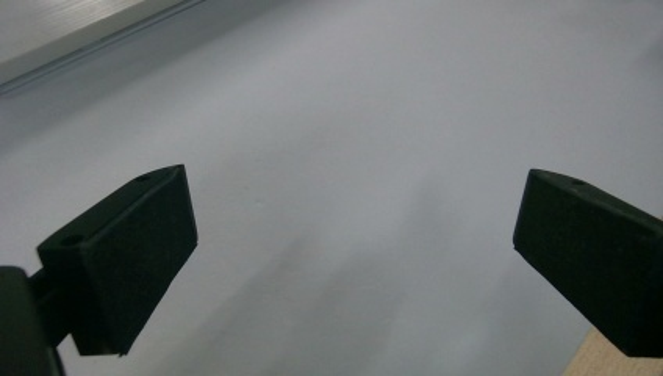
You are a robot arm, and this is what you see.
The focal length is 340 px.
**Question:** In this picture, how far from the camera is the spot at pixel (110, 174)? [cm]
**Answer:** 15 centimeters

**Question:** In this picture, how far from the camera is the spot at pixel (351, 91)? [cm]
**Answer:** 18 centimeters

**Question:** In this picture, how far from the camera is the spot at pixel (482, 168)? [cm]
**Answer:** 16 centimeters

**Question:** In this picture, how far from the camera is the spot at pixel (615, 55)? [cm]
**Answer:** 20 centimeters

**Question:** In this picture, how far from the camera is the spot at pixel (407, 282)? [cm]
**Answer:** 13 centimeters

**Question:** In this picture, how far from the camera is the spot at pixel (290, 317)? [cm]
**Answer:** 12 centimeters

